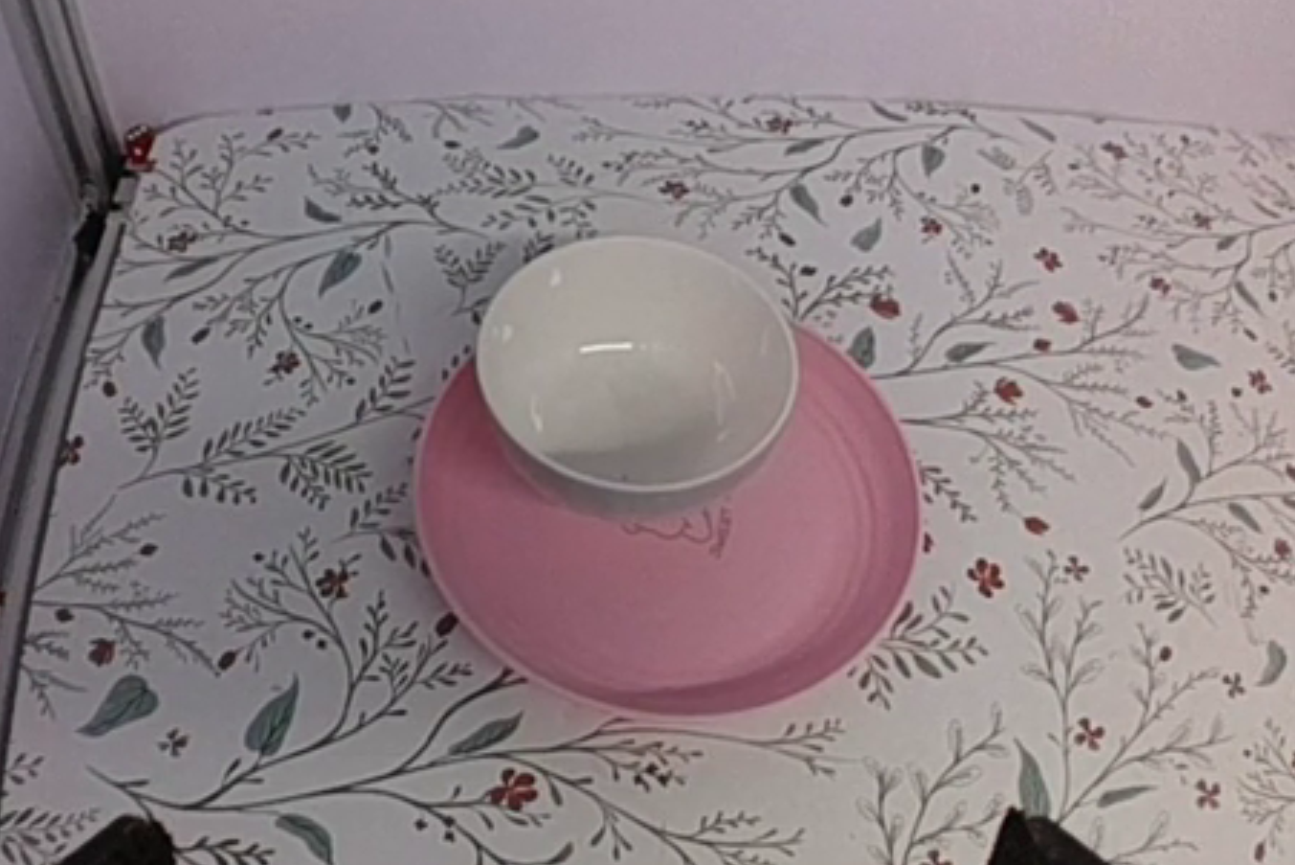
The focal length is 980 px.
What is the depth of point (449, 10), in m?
0.505
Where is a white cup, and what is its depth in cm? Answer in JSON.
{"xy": [636, 360], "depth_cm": 39.5}
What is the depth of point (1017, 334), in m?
0.462
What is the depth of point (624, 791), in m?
0.322
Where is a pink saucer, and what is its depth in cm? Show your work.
Position in the image: (719, 610)
Edges: (427, 556), (921, 505)
Apparent size = √((921 − 427)² + (556 − 505)²) = 497 px
Physical size ≈ 19.3 cm
Distance = focal length × physical size ÷ apparent size = 980 × 19.3 ÷ 497 = 38.1 cm
